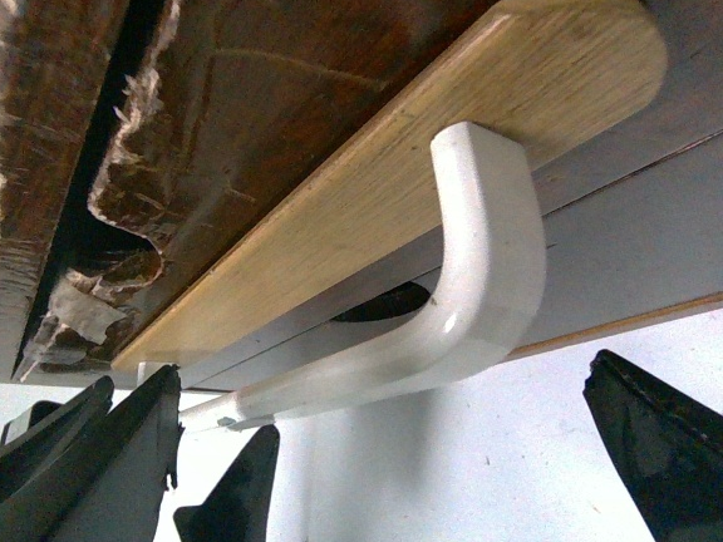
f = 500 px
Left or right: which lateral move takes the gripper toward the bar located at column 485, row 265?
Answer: right
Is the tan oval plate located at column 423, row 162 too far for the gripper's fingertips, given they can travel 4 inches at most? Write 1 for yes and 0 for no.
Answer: 0
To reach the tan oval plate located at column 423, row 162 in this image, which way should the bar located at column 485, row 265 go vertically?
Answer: up
